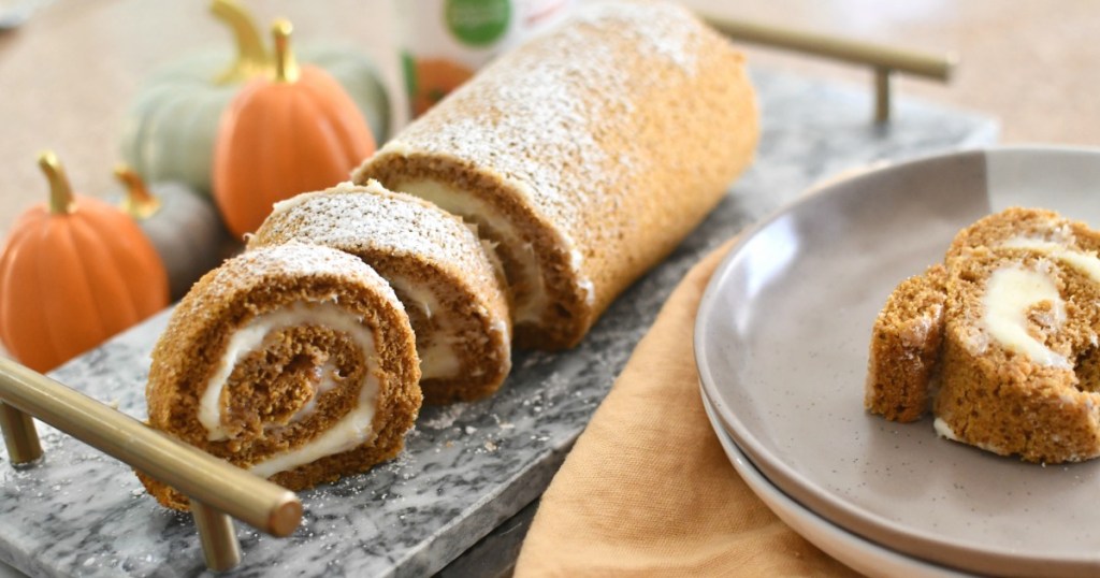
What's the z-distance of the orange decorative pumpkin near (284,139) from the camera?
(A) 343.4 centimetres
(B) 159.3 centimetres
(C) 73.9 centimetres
C
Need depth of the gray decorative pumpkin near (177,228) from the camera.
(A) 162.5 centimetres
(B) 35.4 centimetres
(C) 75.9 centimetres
C
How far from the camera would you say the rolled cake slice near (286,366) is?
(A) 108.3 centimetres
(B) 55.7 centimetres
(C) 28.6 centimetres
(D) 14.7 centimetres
B
